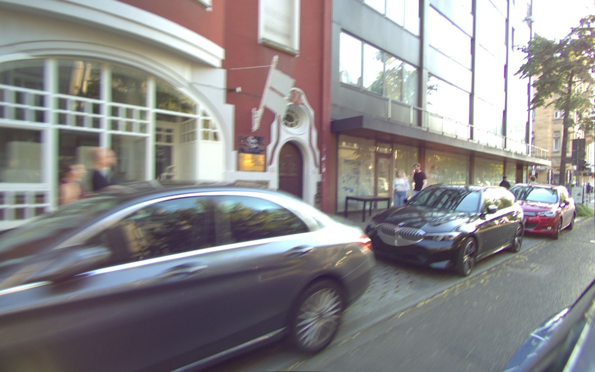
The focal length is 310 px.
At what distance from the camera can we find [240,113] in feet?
25.7

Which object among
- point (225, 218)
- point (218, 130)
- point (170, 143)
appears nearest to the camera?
point (225, 218)

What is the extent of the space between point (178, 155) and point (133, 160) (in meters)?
1.09

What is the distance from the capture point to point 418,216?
5453 mm

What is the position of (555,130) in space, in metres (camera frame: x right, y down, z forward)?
(32.63, -6.27, 38.27)

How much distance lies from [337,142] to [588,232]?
8.50 metres

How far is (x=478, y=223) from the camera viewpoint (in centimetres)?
529

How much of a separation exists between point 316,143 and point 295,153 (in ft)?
2.44

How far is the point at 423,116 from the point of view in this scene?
45.8 feet

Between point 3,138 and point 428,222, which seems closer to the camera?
point 428,222

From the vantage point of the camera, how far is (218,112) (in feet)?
24.7

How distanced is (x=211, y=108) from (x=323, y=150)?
12.2 ft

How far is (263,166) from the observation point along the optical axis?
8.34 meters

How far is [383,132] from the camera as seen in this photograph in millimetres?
10303

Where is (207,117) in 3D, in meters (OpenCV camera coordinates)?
(-2.04, -1.47, 7.31)

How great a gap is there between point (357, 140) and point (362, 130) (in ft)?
4.02

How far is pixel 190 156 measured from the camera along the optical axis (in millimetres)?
7638

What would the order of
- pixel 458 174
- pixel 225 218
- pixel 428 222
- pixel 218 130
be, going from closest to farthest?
pixel 225 218
pixel 428 222
pixel 218 130
pixel 458 174

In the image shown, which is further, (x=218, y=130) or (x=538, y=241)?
(x=538, y=241)

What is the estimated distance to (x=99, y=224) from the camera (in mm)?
3065

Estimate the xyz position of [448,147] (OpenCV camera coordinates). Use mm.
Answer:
(7378, -1585, 14619)

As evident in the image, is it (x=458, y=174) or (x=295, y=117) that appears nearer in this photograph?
(x=295, y=117)

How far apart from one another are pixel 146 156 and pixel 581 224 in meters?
15.5
